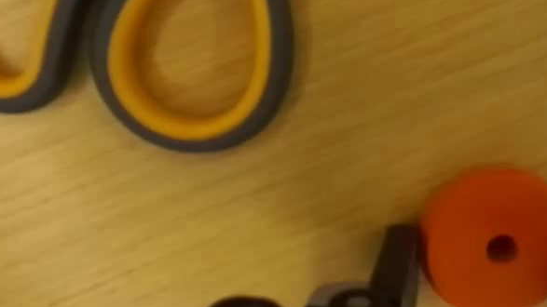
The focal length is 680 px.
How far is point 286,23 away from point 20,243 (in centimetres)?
7.9

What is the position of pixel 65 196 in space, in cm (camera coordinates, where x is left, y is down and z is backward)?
(4.6, 1.0, -16.0)

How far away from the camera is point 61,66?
144mm

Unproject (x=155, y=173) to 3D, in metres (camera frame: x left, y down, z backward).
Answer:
(0.026, 0.005, -0.158)

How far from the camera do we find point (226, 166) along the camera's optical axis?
15.7 cm

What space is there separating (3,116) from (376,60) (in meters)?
0.081

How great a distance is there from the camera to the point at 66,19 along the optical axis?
14.0 cm

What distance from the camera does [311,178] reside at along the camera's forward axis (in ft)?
0.514

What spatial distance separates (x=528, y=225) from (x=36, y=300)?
0.378 feet

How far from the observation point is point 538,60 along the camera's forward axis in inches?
5.79

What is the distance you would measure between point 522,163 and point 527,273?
0.026m

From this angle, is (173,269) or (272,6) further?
(173,269)

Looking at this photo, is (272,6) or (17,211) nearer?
(272,6)

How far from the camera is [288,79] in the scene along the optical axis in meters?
0.142

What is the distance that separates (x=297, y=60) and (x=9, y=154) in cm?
6.6

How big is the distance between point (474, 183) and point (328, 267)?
1.58 inches

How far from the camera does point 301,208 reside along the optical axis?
0.159 m

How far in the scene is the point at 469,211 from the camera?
0.149 metres

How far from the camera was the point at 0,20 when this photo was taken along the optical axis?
0.150 metres

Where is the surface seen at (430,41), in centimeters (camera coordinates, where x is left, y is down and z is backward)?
(-3.4, -2.5, -14.7)

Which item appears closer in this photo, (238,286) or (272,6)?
(272,6)
